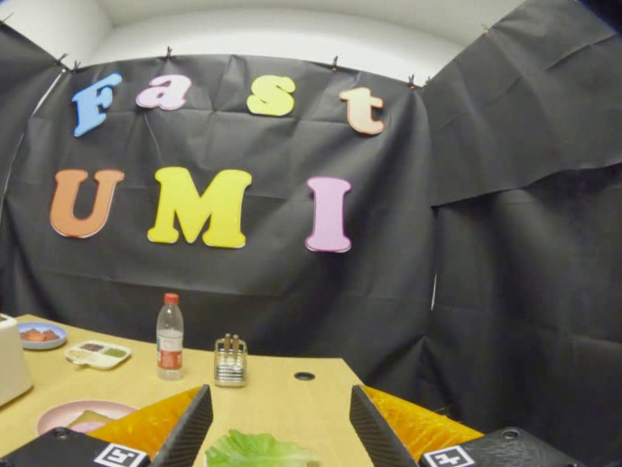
[request] What's the spatial distance between the surface at 392,86 and the surface at 411,259? A rough figure will do.
[reply] 90 cm.
[request] how far away is the surface at 411,259 from the camera in this shot
A rough figure will do.
[reply] 102 cm.
[request] The surface at 506,228 or the surface at 197,227, farther from camera?
[reply] The surface at 197,227.
[request] Any idea how far the surface at 373,352 is from the surface at 197,227? A rough figure will do.
[reply] 82 cm.
[request] Checking: how far is the surface at 51,238 from my camera right now? A rough figure will do.
[reply] 78 cm.
